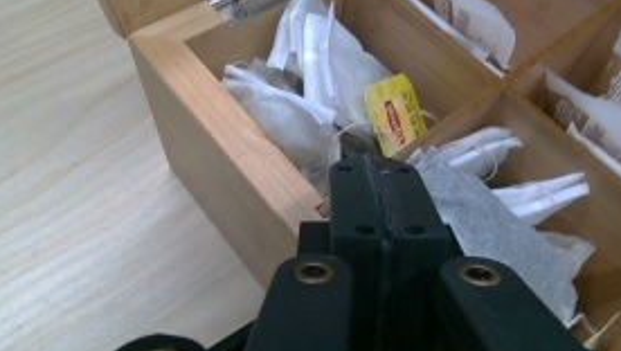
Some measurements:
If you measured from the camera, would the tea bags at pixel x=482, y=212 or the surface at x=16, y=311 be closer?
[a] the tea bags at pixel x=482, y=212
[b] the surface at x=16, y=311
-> a
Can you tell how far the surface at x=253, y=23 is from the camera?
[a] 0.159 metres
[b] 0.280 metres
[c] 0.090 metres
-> a
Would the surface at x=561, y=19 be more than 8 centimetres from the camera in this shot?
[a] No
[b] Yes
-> b
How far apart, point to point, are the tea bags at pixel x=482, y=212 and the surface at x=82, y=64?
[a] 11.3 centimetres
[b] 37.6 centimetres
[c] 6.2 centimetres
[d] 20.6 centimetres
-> d
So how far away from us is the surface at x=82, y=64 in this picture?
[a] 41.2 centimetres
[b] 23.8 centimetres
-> b
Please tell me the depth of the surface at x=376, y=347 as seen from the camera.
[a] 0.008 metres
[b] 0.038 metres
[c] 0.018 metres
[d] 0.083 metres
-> d
